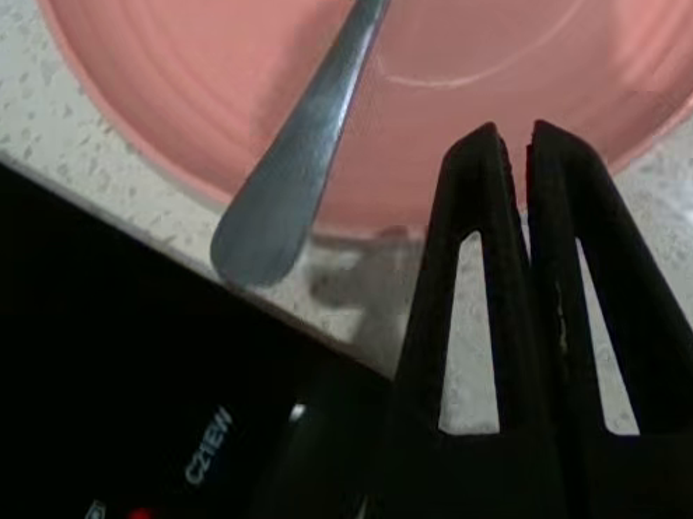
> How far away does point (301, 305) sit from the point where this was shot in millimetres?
236 millimeters
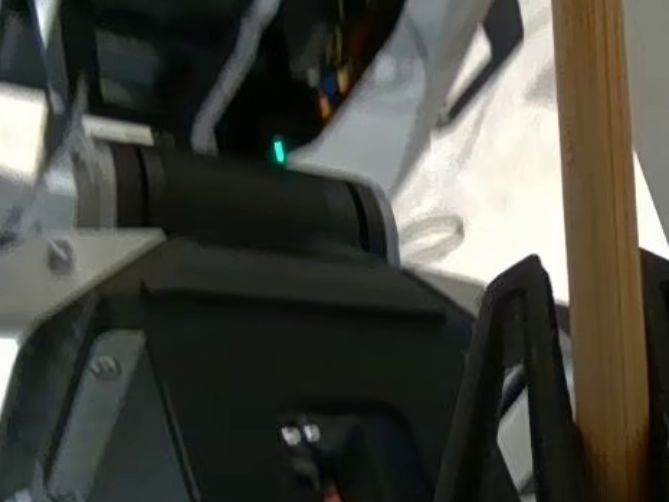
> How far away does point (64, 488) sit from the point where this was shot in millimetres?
469 millimeters
